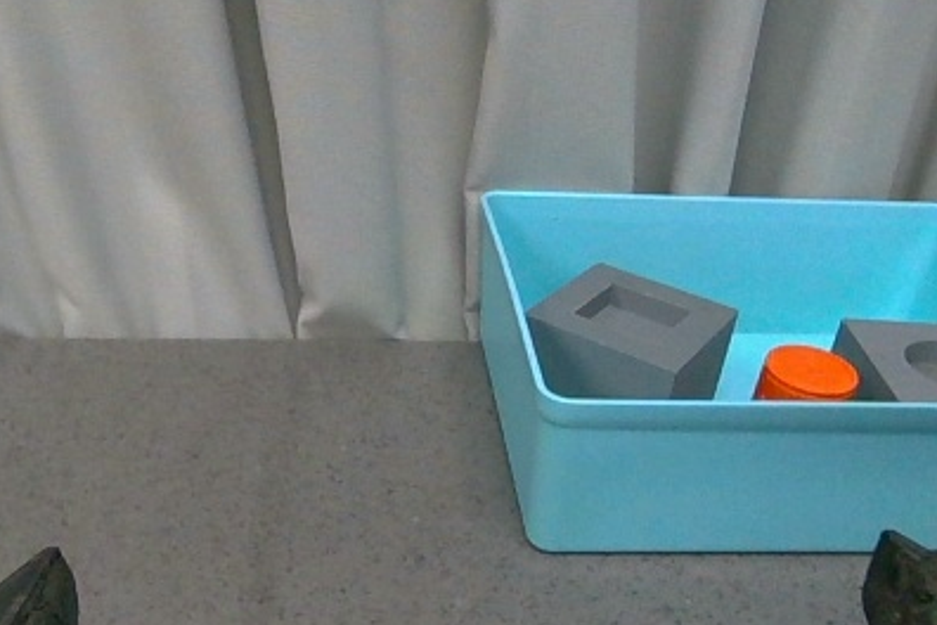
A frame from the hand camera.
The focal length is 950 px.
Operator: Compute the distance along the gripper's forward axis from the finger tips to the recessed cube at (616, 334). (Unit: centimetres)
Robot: 37.1 cm from the fingertips.
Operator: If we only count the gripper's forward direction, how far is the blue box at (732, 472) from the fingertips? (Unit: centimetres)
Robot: 28.9 cm or so.
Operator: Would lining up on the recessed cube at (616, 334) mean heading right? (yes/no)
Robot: yes
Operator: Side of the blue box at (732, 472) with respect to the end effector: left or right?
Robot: Confirmed: right.
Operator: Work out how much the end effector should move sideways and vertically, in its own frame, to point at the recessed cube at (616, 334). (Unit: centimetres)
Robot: It's 12.1 cm right and 15.5 cm down in the gripper's frame.
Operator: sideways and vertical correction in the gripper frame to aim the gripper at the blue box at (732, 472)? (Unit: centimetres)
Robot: In the gripper's own frame, pointing the fingers straight at the blue box at (732, 472) calls for a shift of 16.2 cm right and 18.6 cm down.
